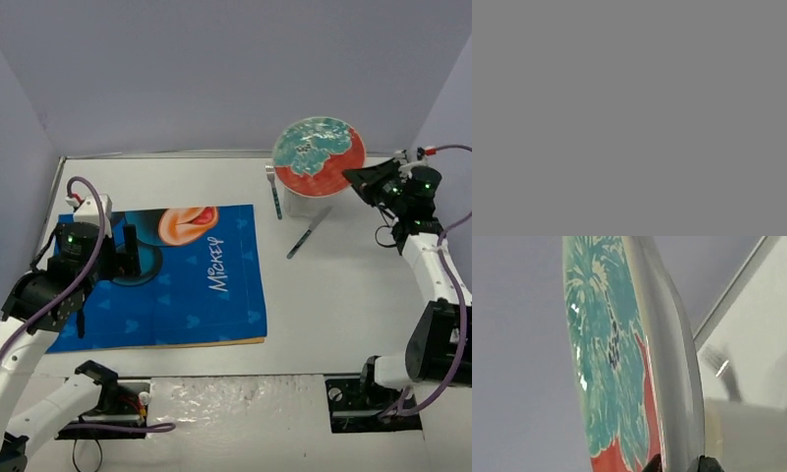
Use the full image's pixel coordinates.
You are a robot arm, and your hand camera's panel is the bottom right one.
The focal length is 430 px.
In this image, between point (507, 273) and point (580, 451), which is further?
point (580, 451)

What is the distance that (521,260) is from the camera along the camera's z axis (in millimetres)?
512

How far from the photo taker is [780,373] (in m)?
0.44

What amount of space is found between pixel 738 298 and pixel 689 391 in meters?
0.45

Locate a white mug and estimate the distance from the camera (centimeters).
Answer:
[758, 445], 34.8 centimeters

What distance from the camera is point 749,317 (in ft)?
1.66

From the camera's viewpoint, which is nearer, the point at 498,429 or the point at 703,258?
the point at 703,258

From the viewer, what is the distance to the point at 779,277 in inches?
18.22

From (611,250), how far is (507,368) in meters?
0.50

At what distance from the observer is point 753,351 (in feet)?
1.61

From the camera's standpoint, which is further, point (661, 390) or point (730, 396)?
point (730, 396)

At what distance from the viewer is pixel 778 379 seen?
1.439 ft

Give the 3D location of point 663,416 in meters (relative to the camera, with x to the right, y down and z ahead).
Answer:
(0.009, 0.016, 0.106)

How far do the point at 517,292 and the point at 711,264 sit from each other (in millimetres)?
238

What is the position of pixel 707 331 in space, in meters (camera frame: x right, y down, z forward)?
(0.111, -0.031, 0.609)

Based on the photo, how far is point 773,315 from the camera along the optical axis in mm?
464

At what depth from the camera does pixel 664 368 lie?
0.349 ft

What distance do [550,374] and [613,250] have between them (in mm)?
509
